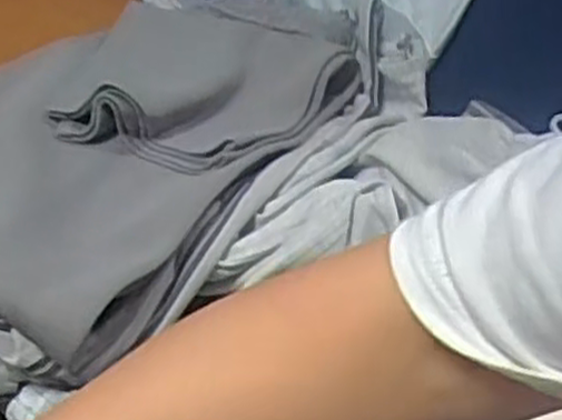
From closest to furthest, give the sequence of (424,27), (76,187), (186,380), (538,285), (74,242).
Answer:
(538,285) → (186,380) → (74,242) → (76,187) → (424,27)

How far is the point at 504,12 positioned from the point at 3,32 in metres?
0.566

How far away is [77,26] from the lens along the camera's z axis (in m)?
0.966

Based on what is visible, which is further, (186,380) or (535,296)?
(186,380)

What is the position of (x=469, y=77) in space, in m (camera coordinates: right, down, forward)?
(0.165, -0.117, 0.760)

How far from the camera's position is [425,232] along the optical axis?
28.4 cm

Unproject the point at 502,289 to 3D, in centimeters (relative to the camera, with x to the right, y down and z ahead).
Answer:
(6.6, 2.4, 25.9)

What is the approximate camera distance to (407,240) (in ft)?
0.948

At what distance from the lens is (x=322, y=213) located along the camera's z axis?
0.614 metres

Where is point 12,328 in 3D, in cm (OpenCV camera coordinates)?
(-17.4, 7.7, 56.7)

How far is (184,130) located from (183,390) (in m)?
0.457

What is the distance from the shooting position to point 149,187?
26.99 inches

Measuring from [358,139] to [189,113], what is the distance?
0.148m

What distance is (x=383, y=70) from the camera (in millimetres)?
766

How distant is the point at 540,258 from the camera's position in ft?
0.815

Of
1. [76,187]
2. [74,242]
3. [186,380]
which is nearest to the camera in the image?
[186,380]

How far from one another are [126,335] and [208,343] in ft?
1.006

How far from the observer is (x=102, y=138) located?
710mm

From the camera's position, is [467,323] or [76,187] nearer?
[467,323]

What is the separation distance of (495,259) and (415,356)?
0.149 ft

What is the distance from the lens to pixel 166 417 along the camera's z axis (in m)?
0.278

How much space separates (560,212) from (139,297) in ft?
1.265

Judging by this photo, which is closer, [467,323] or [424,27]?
[467,323]
